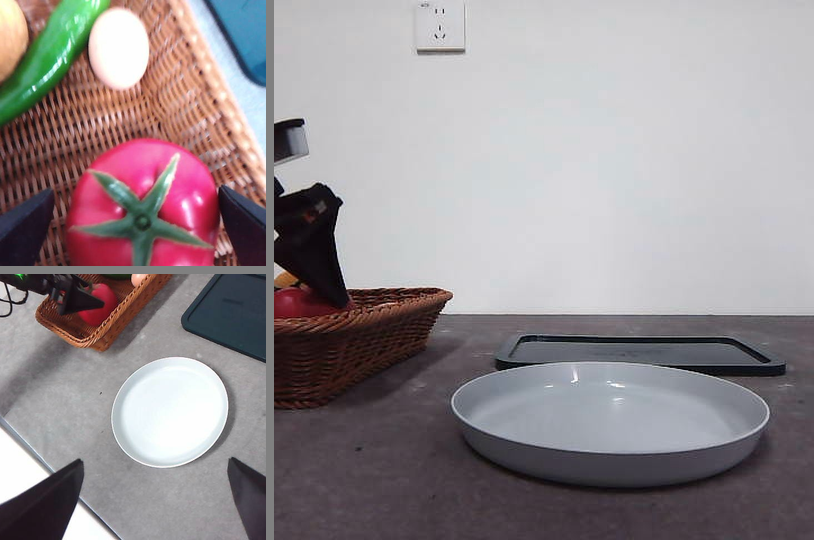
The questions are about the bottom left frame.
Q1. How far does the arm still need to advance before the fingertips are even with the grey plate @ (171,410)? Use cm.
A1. 26.5 cm

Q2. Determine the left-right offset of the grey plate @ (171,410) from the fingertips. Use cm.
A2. right by 2.4 cm

